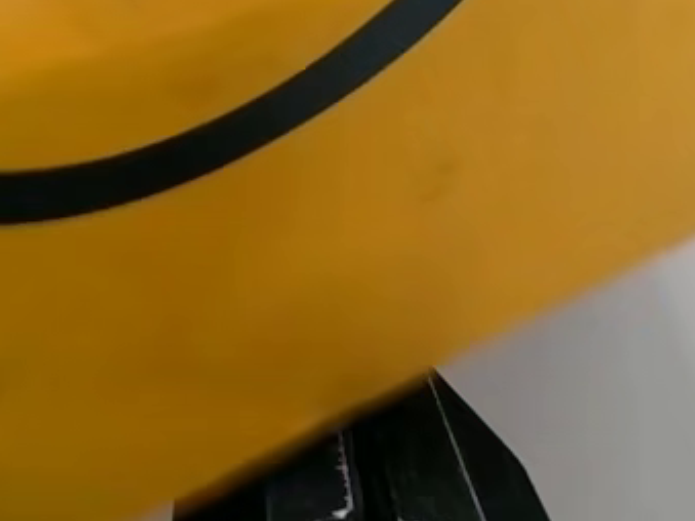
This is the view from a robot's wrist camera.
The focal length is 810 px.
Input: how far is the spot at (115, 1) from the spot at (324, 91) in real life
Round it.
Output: 2 cm
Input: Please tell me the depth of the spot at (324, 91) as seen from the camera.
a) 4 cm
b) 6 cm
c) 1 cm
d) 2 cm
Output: b) 6 cm
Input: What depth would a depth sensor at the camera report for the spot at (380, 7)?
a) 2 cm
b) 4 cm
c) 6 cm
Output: c) 6 cm
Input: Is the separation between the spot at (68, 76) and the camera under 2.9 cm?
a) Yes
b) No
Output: b) No
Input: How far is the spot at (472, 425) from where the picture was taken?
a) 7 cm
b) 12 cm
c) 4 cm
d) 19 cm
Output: a) 7 cm
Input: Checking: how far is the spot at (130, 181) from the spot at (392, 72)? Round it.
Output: 2 cm
